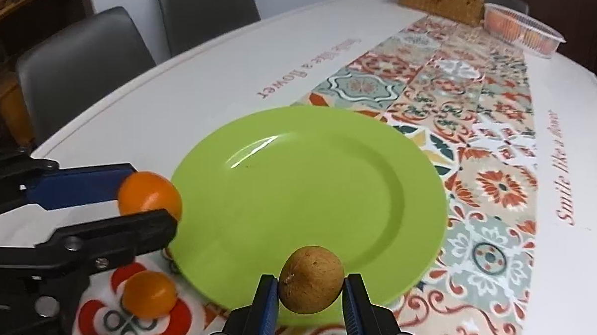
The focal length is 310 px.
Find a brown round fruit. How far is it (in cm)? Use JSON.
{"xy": [312, 274], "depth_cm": 11.5}
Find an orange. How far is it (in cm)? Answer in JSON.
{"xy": [145, 191], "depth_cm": 12.3}
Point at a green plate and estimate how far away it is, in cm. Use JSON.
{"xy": [282, 180], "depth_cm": 25.7}
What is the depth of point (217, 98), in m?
0.367
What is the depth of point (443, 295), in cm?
19.1
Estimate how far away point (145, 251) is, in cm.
10.8
